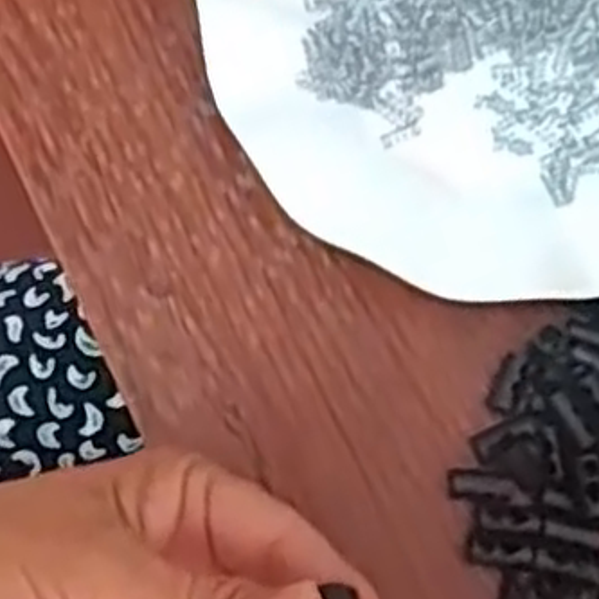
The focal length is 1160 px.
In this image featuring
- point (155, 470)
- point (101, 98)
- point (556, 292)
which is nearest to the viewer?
point (155, 470)

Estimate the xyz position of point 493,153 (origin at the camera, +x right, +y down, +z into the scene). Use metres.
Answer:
(0.062, -0.047, 0.370)

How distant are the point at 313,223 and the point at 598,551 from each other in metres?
0.128

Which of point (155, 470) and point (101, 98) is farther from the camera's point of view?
point (101, 98)

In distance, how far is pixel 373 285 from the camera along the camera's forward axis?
366mm

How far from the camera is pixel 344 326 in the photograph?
36.3 cm

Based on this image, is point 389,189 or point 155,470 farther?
point 389,189

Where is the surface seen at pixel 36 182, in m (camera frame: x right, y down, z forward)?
(-0.082, -0.036, 0.364)

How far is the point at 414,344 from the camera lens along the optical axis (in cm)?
36.3

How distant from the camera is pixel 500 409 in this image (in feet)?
1.145

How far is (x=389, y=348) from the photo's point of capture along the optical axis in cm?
36.3

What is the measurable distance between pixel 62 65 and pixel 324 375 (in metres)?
0.132

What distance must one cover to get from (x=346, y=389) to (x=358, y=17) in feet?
0.395

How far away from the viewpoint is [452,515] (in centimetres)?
34.6

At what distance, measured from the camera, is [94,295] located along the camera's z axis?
1.171 feet

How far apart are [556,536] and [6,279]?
0.787 feet

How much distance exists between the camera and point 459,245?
35.1cm

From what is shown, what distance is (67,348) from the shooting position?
1.433 ft

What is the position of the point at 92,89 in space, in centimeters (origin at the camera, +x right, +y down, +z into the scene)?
(-6.7, -6.8, 37.7)

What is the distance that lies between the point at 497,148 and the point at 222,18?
96 millimetres

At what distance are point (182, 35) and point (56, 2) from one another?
1.66 inches

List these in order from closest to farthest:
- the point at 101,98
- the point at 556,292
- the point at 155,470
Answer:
1. the point at 155,470
2. the point at 556,292
3. the point at 101,98
